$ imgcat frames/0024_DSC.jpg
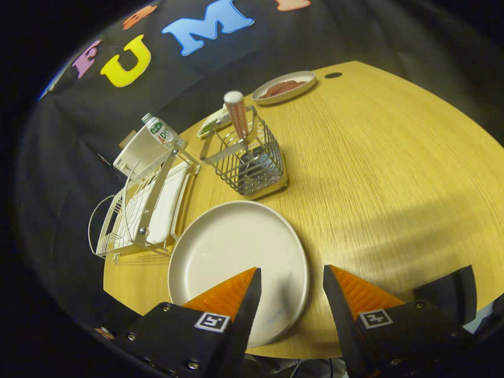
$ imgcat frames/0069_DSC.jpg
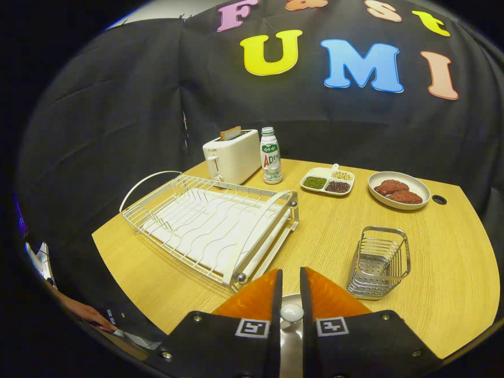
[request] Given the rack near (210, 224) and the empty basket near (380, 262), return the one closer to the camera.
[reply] empty basket
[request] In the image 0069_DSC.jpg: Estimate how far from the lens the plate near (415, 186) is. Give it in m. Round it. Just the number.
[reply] 0.43
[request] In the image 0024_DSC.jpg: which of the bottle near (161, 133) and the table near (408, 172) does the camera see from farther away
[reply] bottle
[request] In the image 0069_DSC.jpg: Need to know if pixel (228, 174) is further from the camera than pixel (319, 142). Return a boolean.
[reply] false
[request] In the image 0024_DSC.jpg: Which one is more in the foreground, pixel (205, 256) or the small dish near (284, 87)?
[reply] pixel (205, 256)
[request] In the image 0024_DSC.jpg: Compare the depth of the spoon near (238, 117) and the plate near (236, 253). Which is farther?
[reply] plate
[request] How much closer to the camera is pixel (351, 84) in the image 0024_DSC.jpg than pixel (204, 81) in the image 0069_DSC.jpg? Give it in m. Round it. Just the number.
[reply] 0.46
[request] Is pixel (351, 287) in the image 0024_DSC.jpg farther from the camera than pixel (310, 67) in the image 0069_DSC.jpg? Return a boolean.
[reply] false
